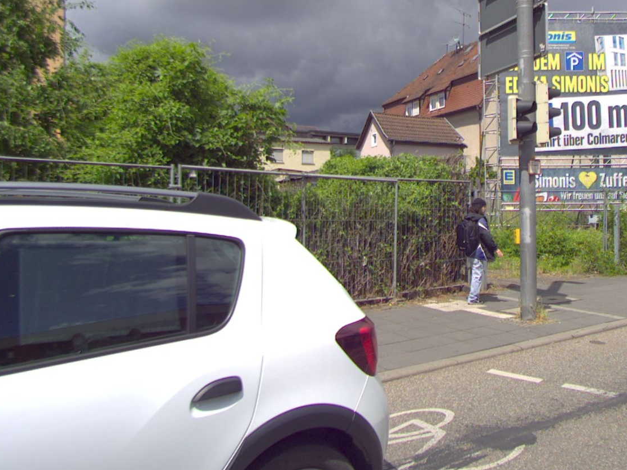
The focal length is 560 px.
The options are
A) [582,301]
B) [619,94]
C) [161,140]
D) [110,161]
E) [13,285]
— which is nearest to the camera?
[13,285]

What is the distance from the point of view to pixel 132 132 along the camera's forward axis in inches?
298

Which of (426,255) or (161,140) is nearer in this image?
(161,140)

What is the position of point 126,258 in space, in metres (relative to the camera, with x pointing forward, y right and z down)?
(2.05, -0.64, 0.07)

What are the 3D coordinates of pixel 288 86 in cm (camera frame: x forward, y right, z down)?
(767, -33, -195)

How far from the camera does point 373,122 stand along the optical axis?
29809 mm

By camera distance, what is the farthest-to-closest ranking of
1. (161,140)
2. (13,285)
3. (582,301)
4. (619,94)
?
(619,94) > (582,301) > (161,140) > (13,285)

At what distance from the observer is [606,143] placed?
16165mm

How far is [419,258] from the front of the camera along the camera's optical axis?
9.41 metres

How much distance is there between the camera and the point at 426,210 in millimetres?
9418

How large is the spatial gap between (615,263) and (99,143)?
11.1 meters

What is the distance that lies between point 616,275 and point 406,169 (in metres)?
5.67

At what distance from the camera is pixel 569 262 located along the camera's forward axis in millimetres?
13374

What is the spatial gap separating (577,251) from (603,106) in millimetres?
5481

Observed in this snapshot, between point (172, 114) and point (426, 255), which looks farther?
point (426, 255)

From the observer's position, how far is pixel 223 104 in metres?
8.15

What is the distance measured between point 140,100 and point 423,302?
4917mm

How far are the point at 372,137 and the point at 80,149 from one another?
905 inches

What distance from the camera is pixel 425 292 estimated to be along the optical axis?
9.47m

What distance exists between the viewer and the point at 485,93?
16.9 metres

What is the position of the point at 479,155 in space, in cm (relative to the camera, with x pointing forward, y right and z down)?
(3539, 1090, -499)

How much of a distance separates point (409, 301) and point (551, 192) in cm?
979

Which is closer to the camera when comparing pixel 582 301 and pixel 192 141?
pixel 192 141
